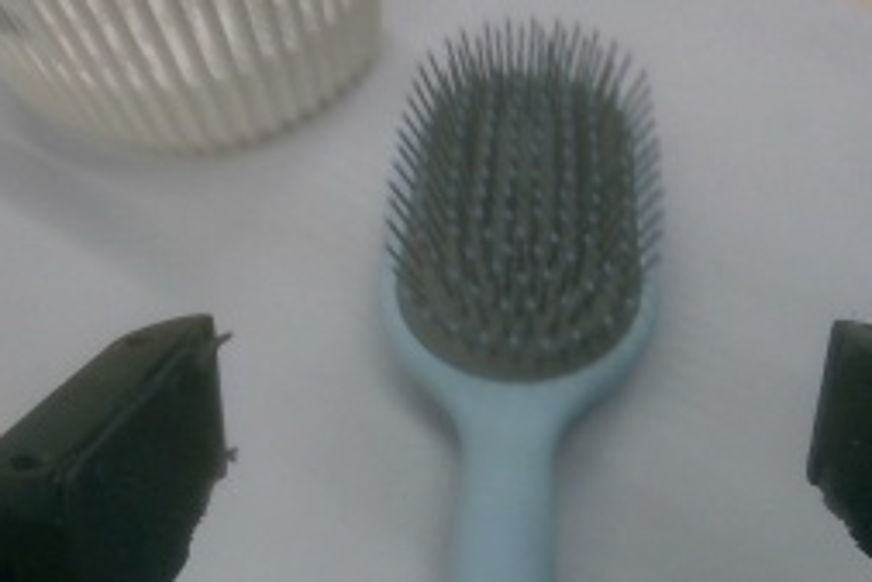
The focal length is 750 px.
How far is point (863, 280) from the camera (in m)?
0.21
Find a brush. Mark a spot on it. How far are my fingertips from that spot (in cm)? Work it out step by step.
Where the fingertips would meet: pixel (505, 360), depth ≈ 11.2 cm
Brush: pixel (525, 191), depth ≈ 18.3 cm
Forward = object depth - fingertip depth = 18.3 - 11.2 = 7.1 cm
Right of the fingertips ≈ 1.1 cm
Down from the fingertips ≈ -3.6 cm
Straight-line distance = √(forward² + right² + down²) = √(7.1² + 1.1² + (-3.6)²) = 8.0 cm
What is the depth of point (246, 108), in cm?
23.1
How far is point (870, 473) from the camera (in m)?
0.09
